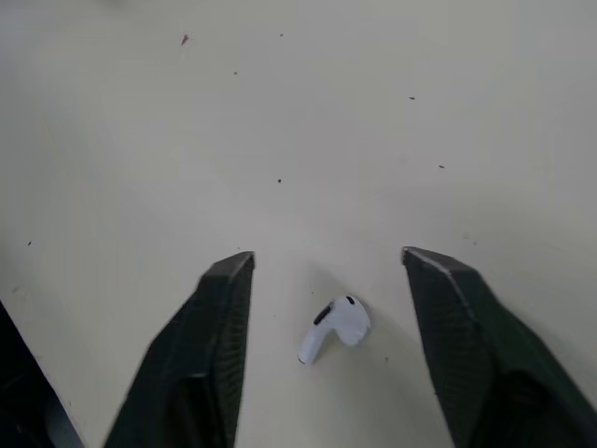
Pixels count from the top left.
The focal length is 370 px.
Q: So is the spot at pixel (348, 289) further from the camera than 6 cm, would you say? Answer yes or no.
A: Yes
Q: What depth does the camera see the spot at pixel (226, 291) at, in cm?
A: 7.4 cm
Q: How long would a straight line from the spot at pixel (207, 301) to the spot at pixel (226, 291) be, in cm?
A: 0.4 cm
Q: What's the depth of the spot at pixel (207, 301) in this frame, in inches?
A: 2.9 in
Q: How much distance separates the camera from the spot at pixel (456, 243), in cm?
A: 11.8 cm
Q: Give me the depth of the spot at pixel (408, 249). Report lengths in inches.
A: 4.0 in
